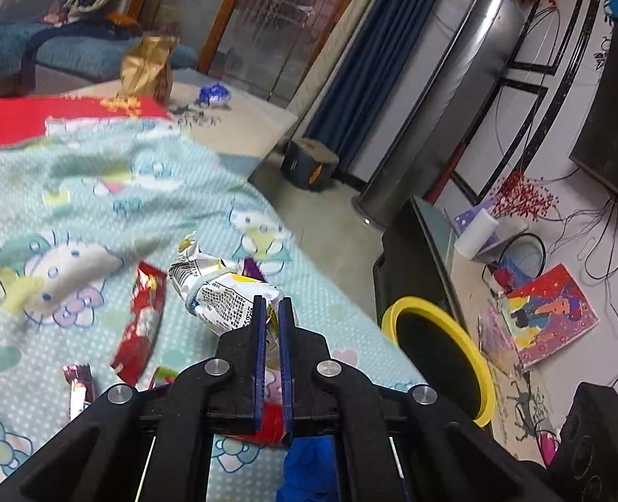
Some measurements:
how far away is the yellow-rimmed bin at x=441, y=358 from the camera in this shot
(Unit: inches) 22.2 in.
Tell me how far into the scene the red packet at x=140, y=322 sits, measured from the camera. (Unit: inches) 7.7 in, roughly.
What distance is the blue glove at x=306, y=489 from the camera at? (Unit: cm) That's 11.9 cm.
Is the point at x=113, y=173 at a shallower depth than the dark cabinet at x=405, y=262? Yep.
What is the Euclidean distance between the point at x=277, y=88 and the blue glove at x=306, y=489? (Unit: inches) I'd say 97.5 in.
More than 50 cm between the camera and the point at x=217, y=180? Nope.
